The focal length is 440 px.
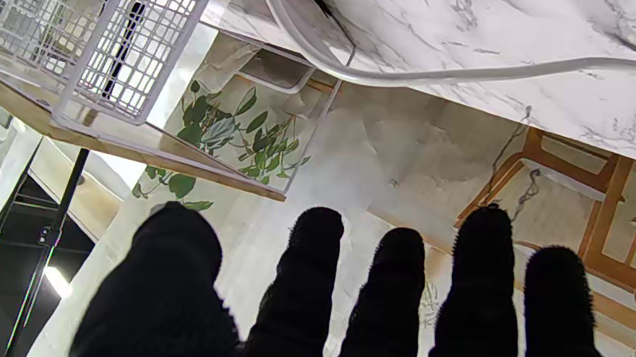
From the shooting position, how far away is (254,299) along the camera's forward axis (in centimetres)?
76.2

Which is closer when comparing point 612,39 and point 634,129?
point 612,39

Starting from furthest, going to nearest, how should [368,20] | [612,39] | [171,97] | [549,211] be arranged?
[171,97] → [549,211] → [368,20] → [612,39]

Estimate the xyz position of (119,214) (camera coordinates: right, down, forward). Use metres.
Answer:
(-0.441, 0.080, 1.005)

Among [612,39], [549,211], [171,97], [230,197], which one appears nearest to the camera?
[612,39]

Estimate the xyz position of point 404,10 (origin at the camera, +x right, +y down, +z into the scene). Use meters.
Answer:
(0.065, -0.125, 0.321)

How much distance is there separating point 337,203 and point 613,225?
409 millimetres

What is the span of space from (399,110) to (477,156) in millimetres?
160

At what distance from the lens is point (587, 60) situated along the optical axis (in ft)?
0.750

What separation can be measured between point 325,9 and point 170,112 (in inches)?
27.62

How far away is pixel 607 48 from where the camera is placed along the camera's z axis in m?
0.234

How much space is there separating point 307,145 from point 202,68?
1.204 ft

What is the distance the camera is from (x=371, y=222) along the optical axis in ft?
2.302

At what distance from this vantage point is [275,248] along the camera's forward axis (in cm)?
77.2

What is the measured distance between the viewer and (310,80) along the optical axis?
86.2 centimetres

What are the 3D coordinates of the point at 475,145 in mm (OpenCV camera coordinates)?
(253, -52, 679)

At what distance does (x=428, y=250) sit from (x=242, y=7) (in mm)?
422

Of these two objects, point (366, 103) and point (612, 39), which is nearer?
point (612, 39)

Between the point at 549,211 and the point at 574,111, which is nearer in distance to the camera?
the point at 574,111

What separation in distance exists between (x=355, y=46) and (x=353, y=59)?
0.046 metres

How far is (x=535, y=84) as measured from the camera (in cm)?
32.7

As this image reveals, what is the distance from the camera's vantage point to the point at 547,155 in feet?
2.070

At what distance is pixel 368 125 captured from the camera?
2.518ft
